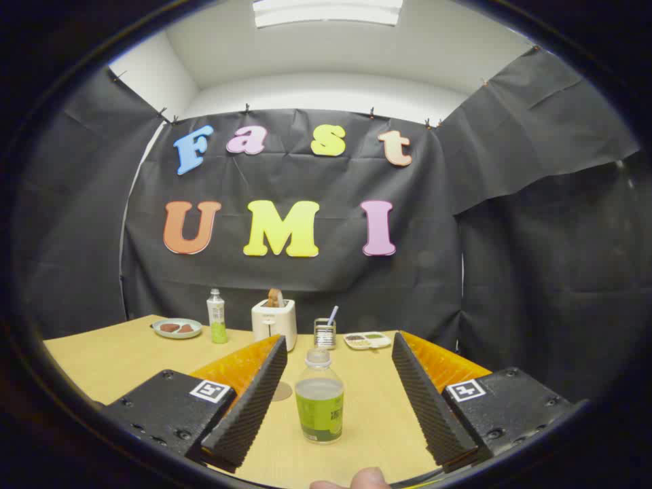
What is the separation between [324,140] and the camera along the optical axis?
1.060 metres

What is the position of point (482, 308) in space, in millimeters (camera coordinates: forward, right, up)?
(699, 645, -302)

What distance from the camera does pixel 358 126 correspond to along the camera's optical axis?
1.099 meters

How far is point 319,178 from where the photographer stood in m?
1.016

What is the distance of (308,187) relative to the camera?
3.297 ft

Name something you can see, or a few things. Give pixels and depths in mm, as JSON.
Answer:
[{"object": "straw", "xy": [333, 314], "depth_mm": 815}, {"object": "pale green plate", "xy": [176, 328], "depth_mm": 615}, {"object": "green label", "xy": [320, 397], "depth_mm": 195}]

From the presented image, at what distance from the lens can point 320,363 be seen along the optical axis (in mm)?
229

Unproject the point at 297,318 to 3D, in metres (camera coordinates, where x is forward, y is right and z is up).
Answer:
(0.888, -0.126, -0.365)

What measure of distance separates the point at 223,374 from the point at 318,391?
0.178 metres

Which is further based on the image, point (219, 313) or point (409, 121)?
point (409, 121)

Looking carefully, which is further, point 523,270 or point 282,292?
point 282,292

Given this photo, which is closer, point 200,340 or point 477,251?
point 200,340

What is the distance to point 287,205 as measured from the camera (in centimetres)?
98.3

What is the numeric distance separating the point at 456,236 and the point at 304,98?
4.569ft

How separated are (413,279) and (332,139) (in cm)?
92.7

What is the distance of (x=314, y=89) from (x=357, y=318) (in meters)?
1.723

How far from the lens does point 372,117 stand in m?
1.121

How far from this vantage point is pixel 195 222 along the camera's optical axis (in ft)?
3.059
